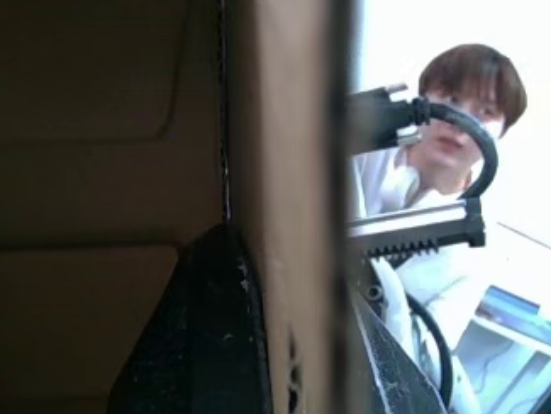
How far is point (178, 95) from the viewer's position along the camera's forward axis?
115 mm

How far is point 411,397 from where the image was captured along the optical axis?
0.231ft

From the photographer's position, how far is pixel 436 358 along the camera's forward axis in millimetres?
323

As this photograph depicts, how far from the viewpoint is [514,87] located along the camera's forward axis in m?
1.004

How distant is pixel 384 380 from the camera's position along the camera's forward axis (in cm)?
7.0

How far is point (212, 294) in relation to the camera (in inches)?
2.95

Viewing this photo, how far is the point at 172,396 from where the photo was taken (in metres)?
0.065
